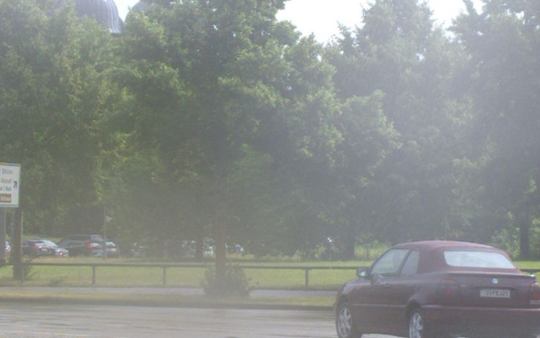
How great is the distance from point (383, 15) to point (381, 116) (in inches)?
301

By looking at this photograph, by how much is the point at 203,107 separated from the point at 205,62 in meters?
1.30

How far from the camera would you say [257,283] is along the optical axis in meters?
53.2

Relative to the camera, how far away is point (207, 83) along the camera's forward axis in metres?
52.5

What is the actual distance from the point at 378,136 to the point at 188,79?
5419mm

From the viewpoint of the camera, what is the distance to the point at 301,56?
52008mm

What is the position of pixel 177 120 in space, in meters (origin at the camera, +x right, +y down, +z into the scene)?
(-2.31, -1.20, 53.52)

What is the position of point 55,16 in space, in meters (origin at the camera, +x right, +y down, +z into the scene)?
(-6.44, -4.54, 64.24)

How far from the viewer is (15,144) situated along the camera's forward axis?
64.2 meters

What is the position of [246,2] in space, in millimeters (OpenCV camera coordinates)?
(-560, -4058, 52539)

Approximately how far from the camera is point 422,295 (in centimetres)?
2714

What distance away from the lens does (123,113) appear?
177 ft

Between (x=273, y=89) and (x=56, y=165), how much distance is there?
46.8 feet

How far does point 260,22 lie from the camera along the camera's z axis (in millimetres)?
52528

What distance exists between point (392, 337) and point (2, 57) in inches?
1464

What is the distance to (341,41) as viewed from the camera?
5396 cm

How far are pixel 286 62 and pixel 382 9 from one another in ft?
29.3

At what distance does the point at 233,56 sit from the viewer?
174 ft
